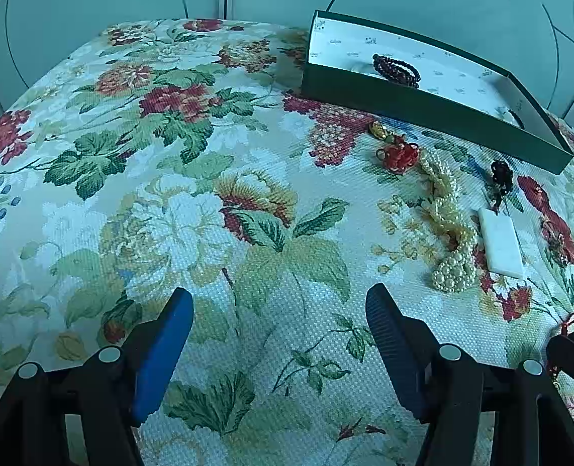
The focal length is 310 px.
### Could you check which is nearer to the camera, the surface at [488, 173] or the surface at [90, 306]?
the surface at [90, 306]

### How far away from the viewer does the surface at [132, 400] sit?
63 mm

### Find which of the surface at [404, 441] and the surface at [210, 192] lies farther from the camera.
the surface at [210, 192]

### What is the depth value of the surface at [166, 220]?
169 mm

